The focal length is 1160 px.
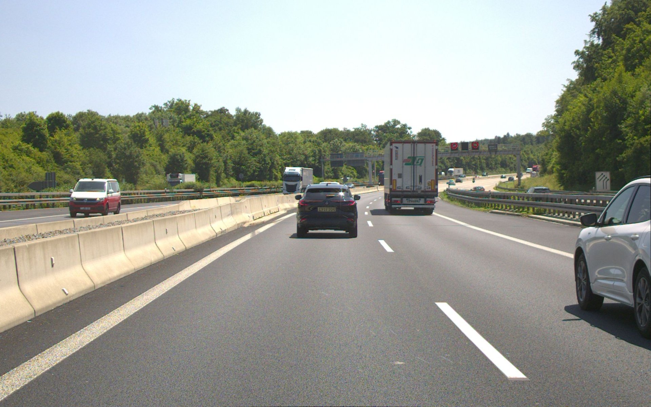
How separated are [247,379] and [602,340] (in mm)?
4385

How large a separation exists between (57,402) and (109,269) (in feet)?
32.0

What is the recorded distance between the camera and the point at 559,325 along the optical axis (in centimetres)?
1302

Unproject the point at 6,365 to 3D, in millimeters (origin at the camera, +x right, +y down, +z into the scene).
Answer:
(-2697, 1405, 9891)

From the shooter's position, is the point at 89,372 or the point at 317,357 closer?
the point at 89,372

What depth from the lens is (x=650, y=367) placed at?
997cm

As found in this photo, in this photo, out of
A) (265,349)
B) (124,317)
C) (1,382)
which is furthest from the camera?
(124,317)

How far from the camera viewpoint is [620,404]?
8.20m

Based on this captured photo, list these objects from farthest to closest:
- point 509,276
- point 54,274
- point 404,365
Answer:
1. point 509,276
2. point 54,274
3. point 404,365

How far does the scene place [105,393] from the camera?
847 cm

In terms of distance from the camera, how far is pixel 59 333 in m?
11.9

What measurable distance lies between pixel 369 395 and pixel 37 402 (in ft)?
7.86

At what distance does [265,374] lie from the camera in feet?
30.8

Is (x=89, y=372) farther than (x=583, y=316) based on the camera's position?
No

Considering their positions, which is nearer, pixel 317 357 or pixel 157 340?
pixel 317 357

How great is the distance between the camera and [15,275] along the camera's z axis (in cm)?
1278

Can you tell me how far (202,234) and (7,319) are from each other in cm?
1776

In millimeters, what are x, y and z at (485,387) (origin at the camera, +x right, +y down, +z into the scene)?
(1245, 1438, 8949)

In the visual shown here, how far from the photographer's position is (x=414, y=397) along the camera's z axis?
27.8 ft

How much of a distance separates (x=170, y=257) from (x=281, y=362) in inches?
523

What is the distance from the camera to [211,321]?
1310 cm

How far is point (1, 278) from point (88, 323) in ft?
3.55

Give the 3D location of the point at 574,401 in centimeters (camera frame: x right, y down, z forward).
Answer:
(182, 145, 843)
